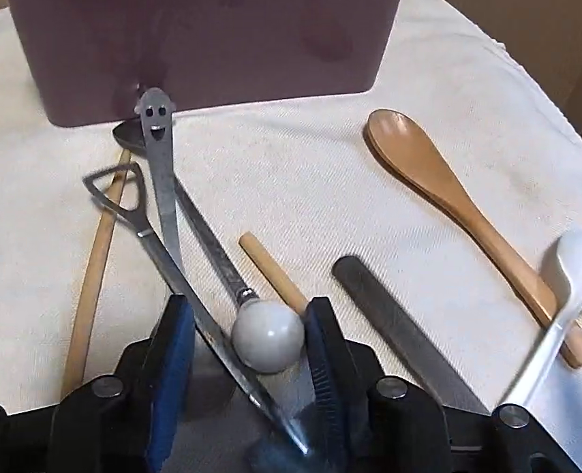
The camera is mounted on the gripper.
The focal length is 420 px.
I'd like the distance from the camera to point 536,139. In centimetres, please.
Approximately 19.6 cm.
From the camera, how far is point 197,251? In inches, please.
Approximately 5.8 in.
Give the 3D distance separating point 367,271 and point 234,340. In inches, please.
Approximately 2.1 in.
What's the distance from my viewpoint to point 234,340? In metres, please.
Approximately 0.123 m.
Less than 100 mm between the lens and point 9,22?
No.
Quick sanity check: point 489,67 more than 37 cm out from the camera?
No.
